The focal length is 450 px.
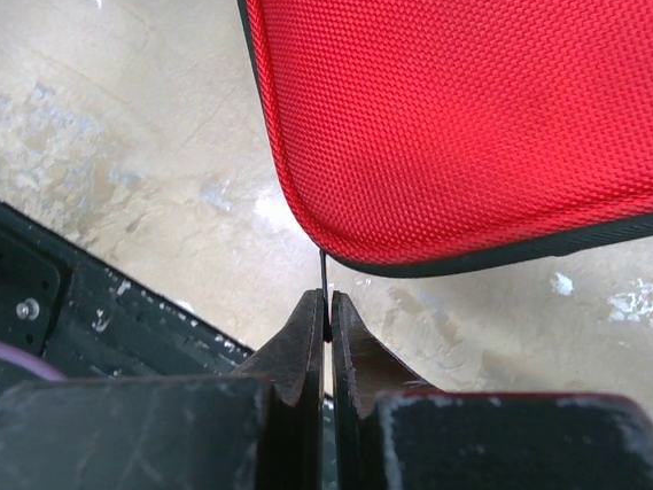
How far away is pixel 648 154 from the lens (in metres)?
0.091

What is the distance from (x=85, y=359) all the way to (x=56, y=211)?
0.318ft

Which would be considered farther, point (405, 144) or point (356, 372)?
point (405, 144)

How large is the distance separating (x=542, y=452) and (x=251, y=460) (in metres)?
0.020

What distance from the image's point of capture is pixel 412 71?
104mm

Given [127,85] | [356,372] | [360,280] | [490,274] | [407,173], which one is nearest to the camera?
[356,372]

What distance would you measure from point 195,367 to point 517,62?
0.768 feet

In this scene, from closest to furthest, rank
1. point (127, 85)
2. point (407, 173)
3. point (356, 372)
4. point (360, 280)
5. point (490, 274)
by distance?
point (356, 372) < point (407, 173) < point (490, 274) < point (360, 280) < point (127, 85)

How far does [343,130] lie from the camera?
0.107m

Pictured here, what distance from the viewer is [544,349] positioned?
20.8 cm

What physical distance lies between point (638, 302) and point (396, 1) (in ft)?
0.561

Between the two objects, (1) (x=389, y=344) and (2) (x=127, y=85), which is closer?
(1) (x=389, y=344)

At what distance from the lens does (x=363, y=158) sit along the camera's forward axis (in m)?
0.106

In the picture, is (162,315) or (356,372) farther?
(162,315)

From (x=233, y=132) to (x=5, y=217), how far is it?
0.178 meters

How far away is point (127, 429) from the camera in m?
0.032

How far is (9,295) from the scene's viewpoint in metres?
0.297

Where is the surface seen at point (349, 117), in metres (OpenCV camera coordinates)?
(0.005, -0.030, 0.107)

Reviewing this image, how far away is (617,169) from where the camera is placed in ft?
0.303

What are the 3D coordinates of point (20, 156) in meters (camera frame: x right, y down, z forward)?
(-0.200, -0.058, 0.295)

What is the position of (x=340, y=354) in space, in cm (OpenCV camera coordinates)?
(0.3, 2.3, 9.4)

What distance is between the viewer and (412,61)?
0.104m
